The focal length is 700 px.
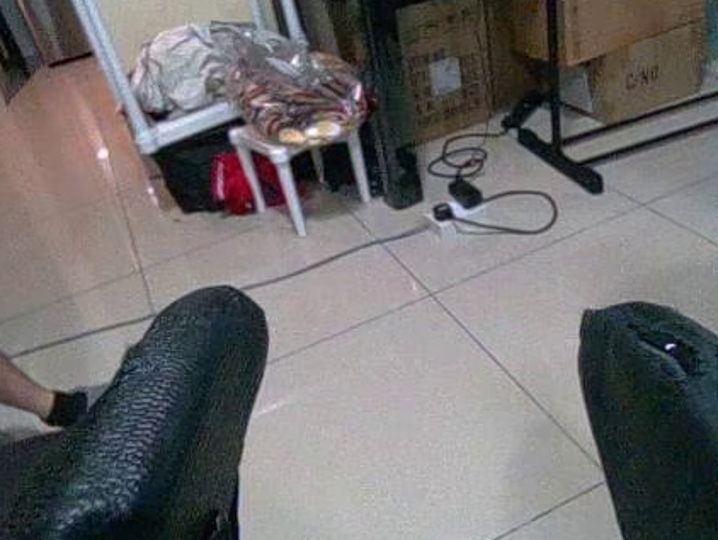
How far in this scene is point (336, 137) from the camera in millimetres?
1592

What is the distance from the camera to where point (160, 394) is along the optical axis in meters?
0.068

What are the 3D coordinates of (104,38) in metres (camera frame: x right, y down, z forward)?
(-0.615, -0.561, 1.684)

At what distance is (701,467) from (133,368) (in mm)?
59

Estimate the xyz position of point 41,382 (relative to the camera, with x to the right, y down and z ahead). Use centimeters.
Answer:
(-66.9, 23.8, 146.6)

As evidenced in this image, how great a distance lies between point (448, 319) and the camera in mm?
1387

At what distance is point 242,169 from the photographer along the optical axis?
1811 mm

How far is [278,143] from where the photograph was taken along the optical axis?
1601 mm

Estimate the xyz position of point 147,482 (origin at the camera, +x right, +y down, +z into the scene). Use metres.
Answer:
(-0.019, 0.019, 0.061)

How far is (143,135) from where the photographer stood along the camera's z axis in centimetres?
177.7

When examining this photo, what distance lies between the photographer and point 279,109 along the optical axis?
1571 mm

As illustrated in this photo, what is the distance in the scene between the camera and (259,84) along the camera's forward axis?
62.25 inches

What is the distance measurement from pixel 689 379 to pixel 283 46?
1599mm

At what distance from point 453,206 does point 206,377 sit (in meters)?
1.588

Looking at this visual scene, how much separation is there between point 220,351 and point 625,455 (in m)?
0.051

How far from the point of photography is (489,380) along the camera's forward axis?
1236 millimetres
